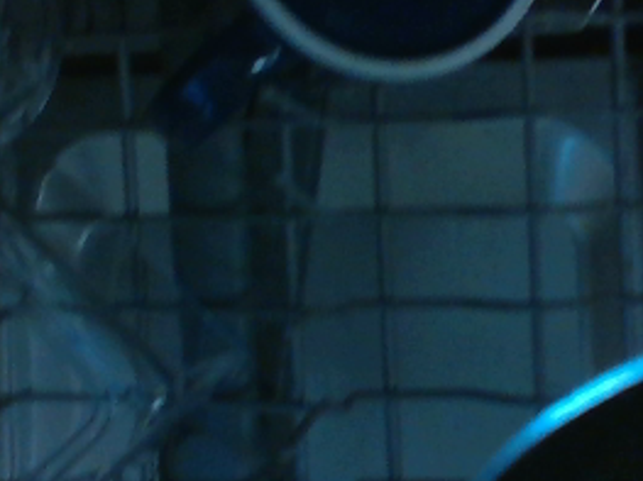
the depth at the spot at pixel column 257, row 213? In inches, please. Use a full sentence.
Seen from the camera, the spot at pixel column 257, row 213 lies at a depth of 19.5 in.
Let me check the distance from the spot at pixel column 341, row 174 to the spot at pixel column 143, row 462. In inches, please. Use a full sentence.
A straight line from the spot at pixel column 341, row 174 to the spot at pixel column 143, row 462 would be 4.9 in long.
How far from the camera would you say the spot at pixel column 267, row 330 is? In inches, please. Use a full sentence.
The camera is separated from the spot at pixel column 267, row 330 by 19.5 in.
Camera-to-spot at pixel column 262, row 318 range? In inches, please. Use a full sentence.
The camera is separated from the spot at pixel column 262, row 318 by 19.5 in.
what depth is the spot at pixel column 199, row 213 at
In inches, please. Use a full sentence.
Looking through the camera, the spot at pixel column 199, row 213 is about 19.4 in away.
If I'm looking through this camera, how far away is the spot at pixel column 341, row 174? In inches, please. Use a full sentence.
The spot at pixel column 341, row 174 has a depth from the camera of 21.1 in.
